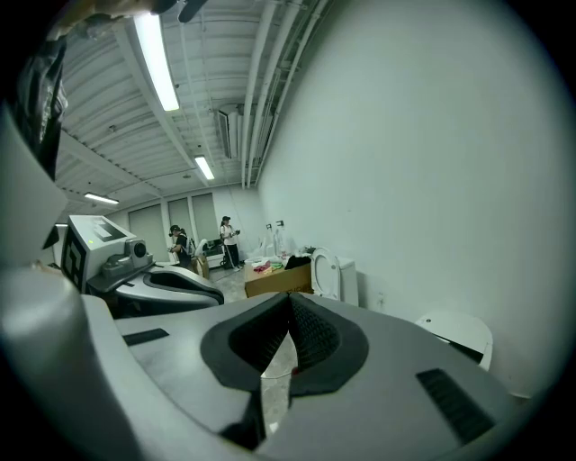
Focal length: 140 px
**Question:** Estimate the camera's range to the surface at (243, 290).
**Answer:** 2.55 meters

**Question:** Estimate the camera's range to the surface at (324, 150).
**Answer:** 1.14 meters

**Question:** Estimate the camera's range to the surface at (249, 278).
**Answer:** 1.22 meters

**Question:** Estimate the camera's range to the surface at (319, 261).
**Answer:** 1.14 meters

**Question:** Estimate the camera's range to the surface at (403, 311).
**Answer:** 0.67 meters

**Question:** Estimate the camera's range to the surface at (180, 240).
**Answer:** 2.58 meters

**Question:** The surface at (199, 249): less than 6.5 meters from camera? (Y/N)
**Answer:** Y

